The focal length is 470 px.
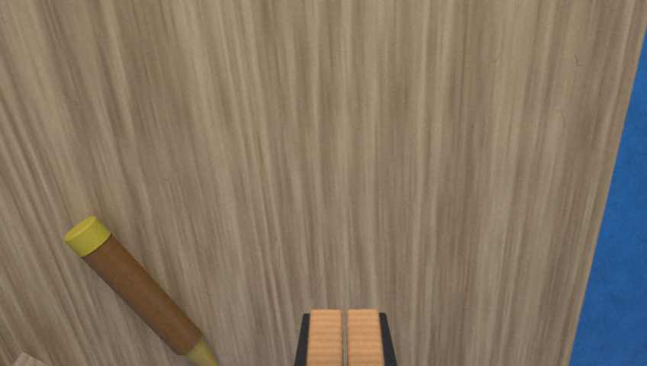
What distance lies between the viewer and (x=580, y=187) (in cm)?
23.4

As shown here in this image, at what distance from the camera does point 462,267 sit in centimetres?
25.6

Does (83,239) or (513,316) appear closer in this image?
(83,239)

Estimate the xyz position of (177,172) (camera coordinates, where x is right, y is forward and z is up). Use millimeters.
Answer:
(-71, 228, 5)

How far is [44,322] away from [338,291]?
0.170m

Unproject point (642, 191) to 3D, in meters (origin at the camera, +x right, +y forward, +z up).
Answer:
(0.692, 1.021, -0.019)

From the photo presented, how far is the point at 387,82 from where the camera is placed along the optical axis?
8.26 inches

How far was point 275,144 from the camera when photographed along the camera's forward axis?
8.76 inches

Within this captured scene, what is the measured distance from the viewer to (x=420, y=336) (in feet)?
0.913

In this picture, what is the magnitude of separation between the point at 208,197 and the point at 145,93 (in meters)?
0.058

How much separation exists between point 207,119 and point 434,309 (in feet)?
0.537

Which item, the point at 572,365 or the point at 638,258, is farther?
the point at 572,365

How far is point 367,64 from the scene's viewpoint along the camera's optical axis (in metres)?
0.206

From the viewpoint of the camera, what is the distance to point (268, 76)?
20.8 cm

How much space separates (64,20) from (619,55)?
238 millimetres

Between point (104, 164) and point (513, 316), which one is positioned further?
point (513, 316)

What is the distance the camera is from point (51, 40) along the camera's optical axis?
20.0 cm
